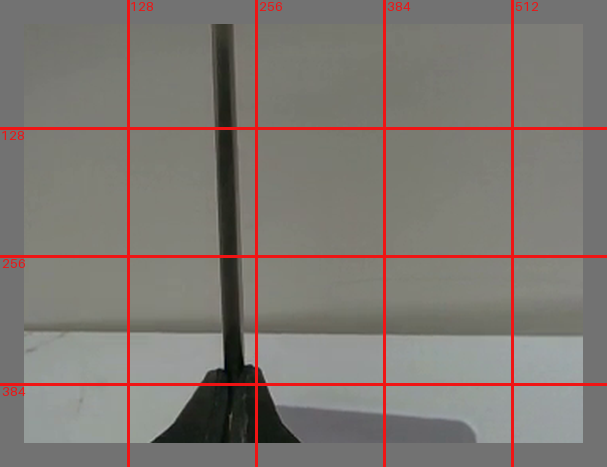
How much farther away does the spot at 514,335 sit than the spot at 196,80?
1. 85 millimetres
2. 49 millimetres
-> 1. 85 millimetres
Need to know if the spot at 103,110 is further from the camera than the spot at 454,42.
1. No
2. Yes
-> 2. Yes
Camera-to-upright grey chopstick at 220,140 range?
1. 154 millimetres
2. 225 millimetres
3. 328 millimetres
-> 3. 328 millimetres
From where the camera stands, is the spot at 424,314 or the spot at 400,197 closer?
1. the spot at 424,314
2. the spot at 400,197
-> 2. the spot at 400,197
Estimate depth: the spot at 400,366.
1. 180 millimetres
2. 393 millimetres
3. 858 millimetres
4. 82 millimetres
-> 2. 393 millimetres
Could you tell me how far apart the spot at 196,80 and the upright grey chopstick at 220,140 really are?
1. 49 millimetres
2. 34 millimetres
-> 2. 34 millimetres
